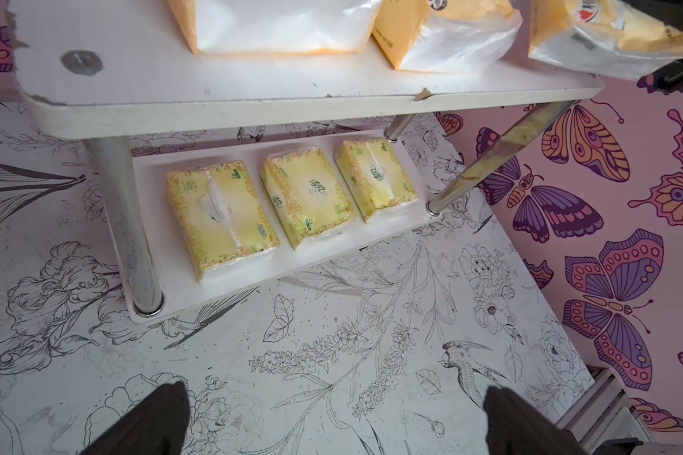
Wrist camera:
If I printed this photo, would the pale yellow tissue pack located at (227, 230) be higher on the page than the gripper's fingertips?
Yes.
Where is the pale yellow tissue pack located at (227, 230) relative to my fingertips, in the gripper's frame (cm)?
It's 12.2 centimetres to the left, 7.8 centimetres down and 25.0 centimetres forward in the gripper's frame.
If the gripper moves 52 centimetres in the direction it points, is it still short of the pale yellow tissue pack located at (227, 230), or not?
no
